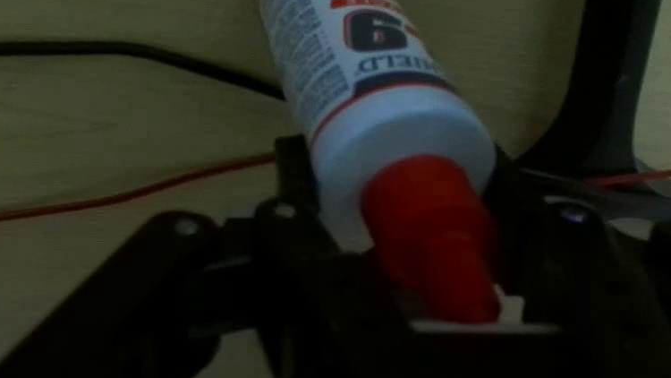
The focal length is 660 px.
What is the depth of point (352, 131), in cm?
14.6
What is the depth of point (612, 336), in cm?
8.6
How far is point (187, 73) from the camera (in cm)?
24.0
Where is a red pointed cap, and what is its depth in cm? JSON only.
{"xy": [420, 203], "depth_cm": 13.7}
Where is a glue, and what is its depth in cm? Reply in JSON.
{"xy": [401, 145], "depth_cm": 14.7}
